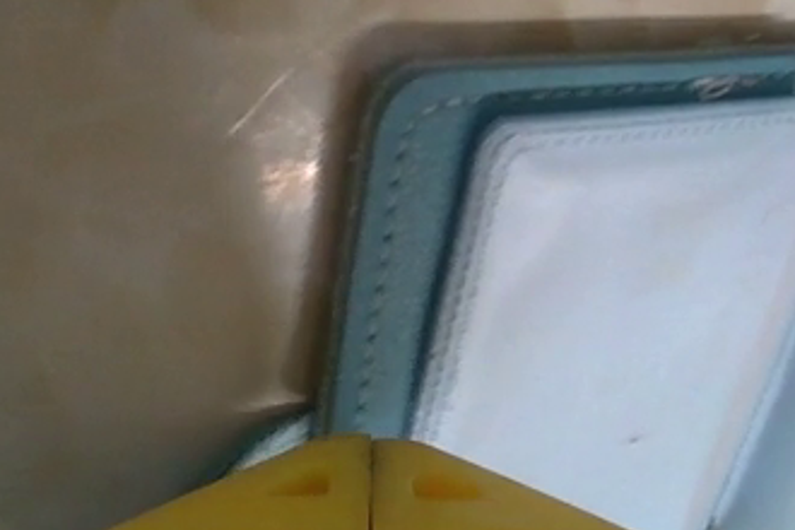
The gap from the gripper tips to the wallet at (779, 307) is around 6.7 centimeters.
